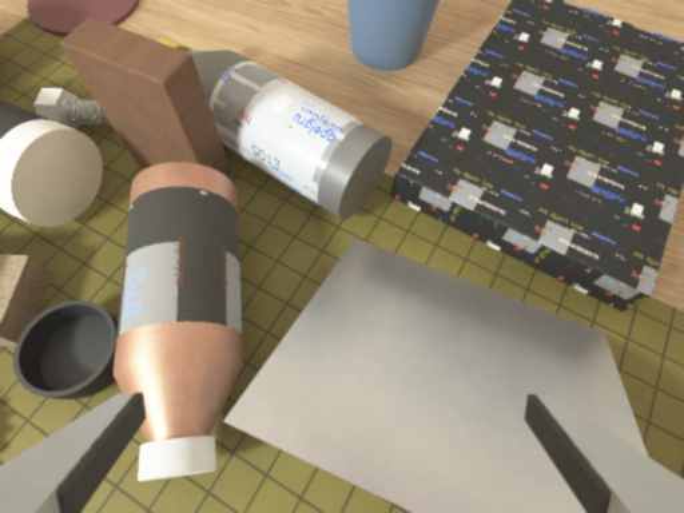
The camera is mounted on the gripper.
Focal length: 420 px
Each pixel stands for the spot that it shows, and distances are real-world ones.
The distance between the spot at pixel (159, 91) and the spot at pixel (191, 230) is 6.5 cm.
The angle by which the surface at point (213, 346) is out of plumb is 45°.
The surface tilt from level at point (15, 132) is 7°.
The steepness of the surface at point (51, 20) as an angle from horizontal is 0°.
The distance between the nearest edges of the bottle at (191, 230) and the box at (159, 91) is 1.4 cm.
